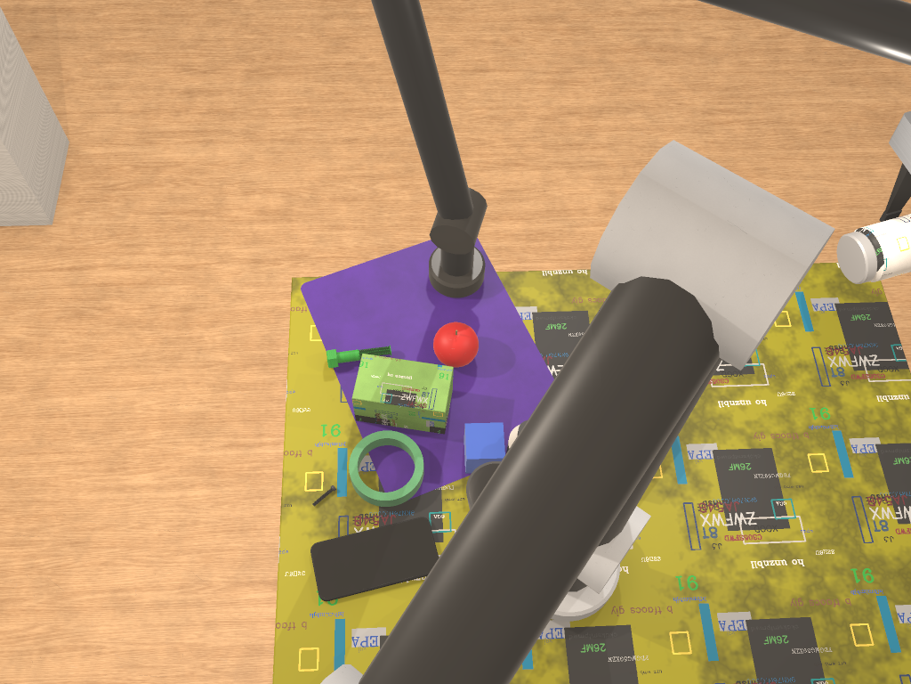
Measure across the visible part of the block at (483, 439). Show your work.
Physical size ≈ 5.2 cm
Edge pixels: (483, 423), (485, 462)
Size in pixels = √((485 - 483)² + (462 - 423)²) = 39 px
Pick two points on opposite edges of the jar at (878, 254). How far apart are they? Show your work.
Physical size ≈ 6.2 cm
Edge pixels: (871, 225), (885, 278)
Size in pixels = √((885 - 871)² + (278 - 225)²) = 55 px
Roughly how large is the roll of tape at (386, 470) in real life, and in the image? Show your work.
Physical size ≈ 10.3 cm
Edge pixels: (386, 430), (386, 506)
Size in pixels = 506 - 430 = 76 px
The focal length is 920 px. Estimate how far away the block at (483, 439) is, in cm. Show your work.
Depth = focal length · physical size / size in pixels = 920 · 5.2 / 39 = 122.7 cm
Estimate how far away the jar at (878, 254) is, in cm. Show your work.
Depth = focal length · physical size / size in pixels = 920 · 6.2 / 55 = 103.7 cm
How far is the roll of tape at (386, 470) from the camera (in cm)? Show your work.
Depth = focal length · physical size / size in pixels = 920 · 10.3 / 76 = 124.7 cm
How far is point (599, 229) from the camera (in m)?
2.523
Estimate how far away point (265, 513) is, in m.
2.111
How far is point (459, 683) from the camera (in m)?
0.540
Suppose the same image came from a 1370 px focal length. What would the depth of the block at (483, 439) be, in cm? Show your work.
Depth = focal length · physical size / size in pixels = 1370 · 5.2 / 39 = 182.7 cm
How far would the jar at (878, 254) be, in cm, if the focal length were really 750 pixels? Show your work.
Depth = focal length · physical size / size in pixels = 750 · 6.2 / 55 = 84.5 cm
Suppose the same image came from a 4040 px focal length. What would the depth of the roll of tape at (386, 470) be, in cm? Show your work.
Depth = focal length · physical size / size in pixels = 4040 · 10.3 / 76 = 547.5 cm
